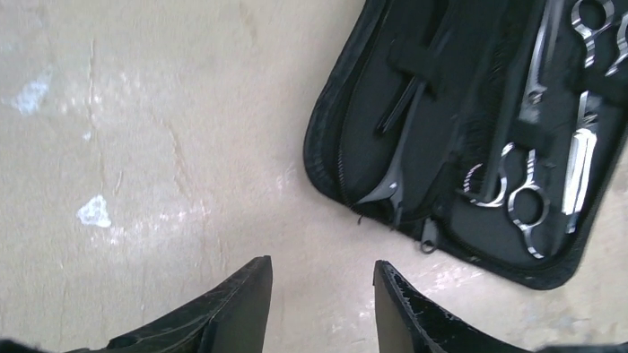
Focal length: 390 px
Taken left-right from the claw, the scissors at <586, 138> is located 0.163 m right.
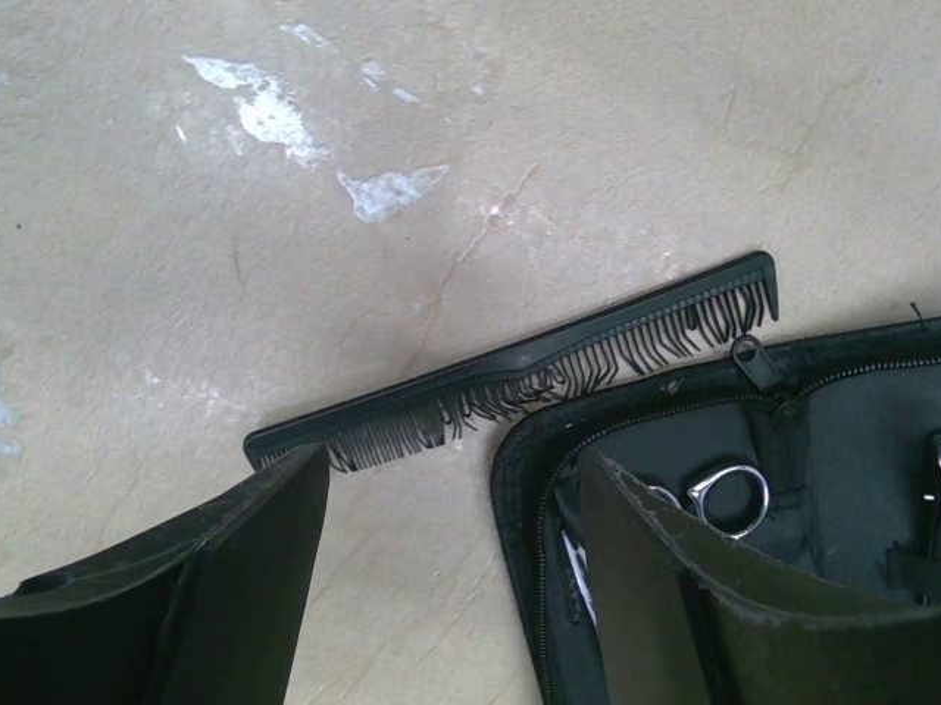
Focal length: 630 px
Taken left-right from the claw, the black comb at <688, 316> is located 0.073 m right.
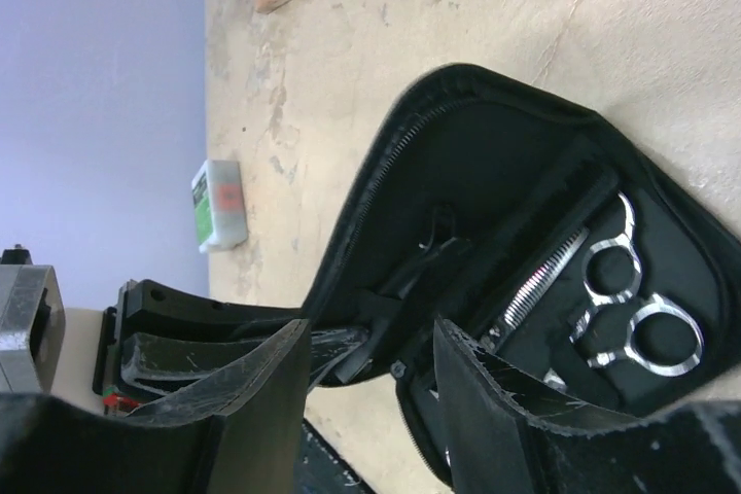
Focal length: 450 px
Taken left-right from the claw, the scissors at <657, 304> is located 0.111 m right.
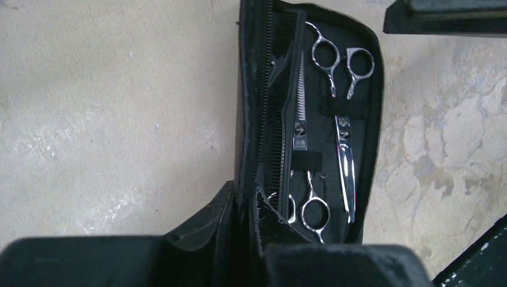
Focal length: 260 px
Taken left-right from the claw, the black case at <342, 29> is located 0.083 m right.
